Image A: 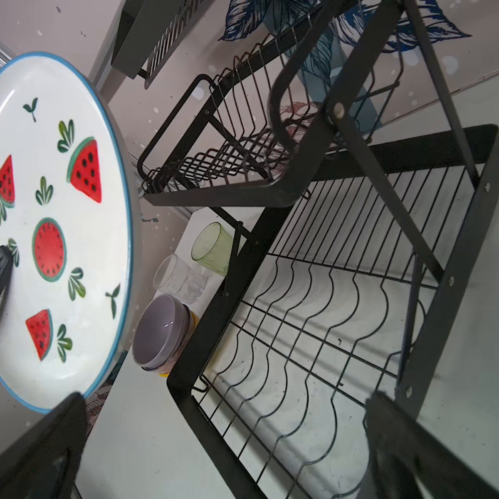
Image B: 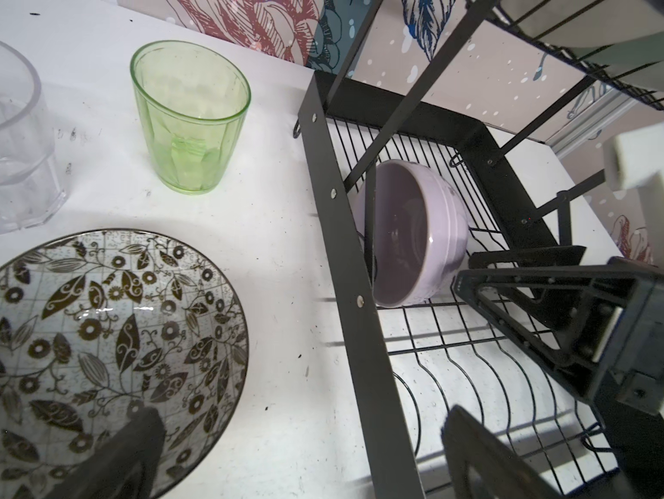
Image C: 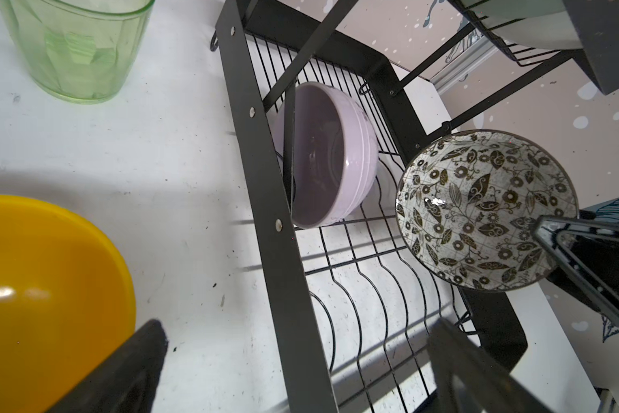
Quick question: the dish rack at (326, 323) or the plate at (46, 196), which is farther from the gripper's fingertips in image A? The dish rack
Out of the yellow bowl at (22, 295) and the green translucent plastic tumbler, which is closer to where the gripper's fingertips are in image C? The yellow bowl
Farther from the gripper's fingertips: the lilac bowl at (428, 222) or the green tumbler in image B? The green tumbler
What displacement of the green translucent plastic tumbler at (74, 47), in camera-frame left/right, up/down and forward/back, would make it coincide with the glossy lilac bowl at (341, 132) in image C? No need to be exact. 169 mm to the right / 44 mm down / 29 mm forward
